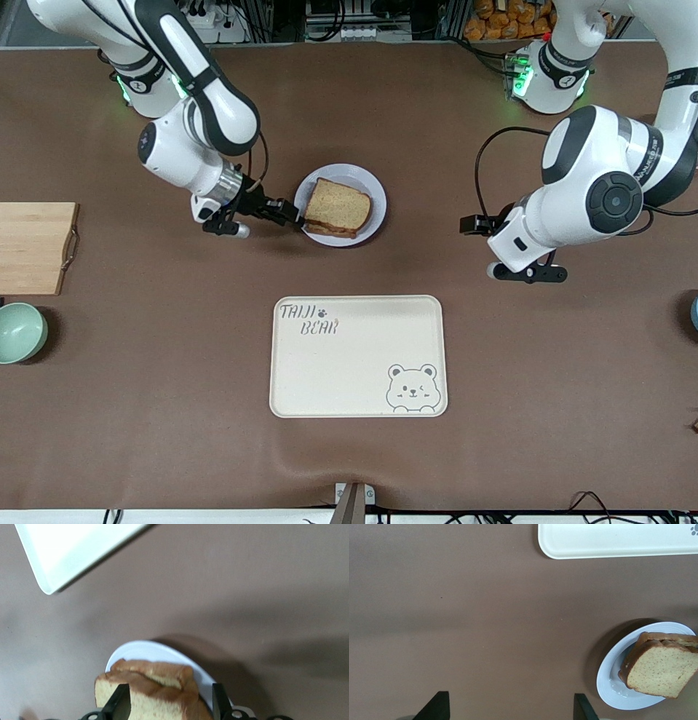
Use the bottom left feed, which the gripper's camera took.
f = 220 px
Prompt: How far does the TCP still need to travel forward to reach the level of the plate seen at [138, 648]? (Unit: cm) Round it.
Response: 9cm ahead.

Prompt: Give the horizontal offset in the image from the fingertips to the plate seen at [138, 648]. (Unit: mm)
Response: I'd say 42mm to the left.

